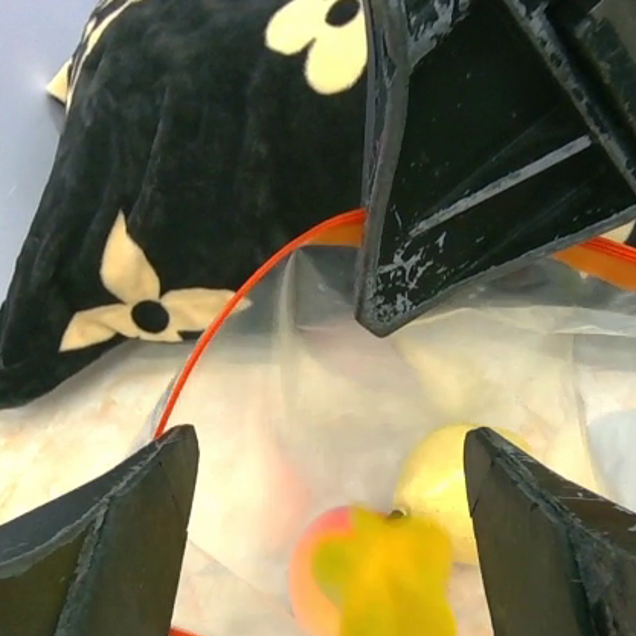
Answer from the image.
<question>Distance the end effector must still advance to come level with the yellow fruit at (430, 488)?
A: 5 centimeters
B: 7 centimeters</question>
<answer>B</answer>
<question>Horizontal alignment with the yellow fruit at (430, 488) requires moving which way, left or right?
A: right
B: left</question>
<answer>A</answer>
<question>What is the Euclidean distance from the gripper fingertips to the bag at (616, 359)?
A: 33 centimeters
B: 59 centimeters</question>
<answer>A</answer>
